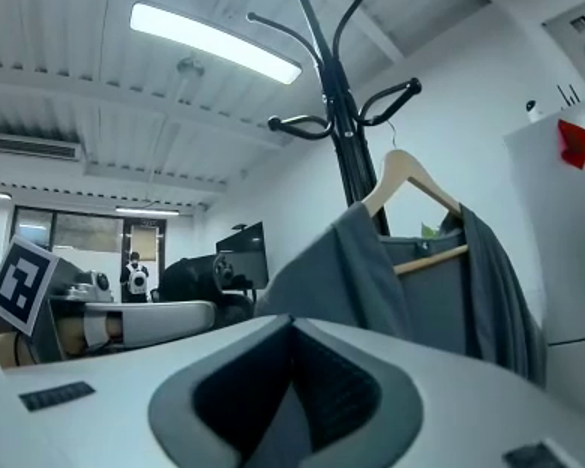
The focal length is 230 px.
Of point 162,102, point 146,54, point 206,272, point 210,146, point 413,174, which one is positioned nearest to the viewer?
point 413,174

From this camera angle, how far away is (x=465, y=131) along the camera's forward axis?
1.150 metres

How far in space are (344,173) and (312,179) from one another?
1.964 m

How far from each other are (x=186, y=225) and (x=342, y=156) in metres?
4.749

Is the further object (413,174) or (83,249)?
(83,249)

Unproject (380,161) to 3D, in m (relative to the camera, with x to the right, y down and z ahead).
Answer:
(0.697, -0.563, 1.658)

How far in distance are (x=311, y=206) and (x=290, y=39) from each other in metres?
1.515

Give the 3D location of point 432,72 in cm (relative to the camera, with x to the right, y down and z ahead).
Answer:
(104.4, -115.1, 125.5)

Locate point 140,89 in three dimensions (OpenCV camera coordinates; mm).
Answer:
(-1427, -1316, 1598)

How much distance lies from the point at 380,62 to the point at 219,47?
1.383 m

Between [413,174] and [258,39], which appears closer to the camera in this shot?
[413,174]

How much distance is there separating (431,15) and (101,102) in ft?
9.447

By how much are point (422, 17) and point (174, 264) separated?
2.352 metres

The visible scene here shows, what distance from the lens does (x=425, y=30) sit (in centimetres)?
123.4

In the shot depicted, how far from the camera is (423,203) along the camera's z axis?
55.32 inches

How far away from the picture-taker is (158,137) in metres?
2.361

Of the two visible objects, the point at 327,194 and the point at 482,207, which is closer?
the point at 482,207

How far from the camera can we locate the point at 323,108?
7.099 ft

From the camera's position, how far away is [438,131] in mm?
1286

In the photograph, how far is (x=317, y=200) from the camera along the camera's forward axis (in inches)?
86.09

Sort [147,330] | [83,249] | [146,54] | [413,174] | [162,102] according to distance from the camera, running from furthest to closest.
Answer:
1. [83,249]
2. [162,102]
3. [146,54]
4. [413,174]
5. [147,330]

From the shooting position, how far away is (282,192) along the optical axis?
261.7 centimetres

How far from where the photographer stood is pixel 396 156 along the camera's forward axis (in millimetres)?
285
